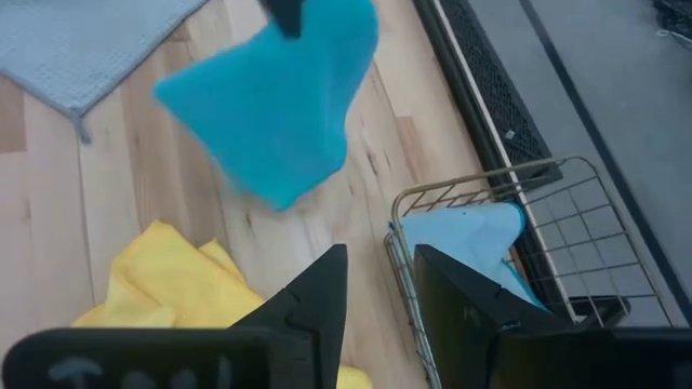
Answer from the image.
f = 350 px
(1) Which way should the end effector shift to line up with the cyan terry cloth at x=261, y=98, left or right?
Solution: left
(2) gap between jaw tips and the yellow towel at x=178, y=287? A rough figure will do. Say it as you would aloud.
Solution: twenty-eight centimetres
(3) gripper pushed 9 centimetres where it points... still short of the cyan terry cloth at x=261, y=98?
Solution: yes
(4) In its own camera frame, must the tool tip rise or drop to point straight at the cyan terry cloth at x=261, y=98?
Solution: up
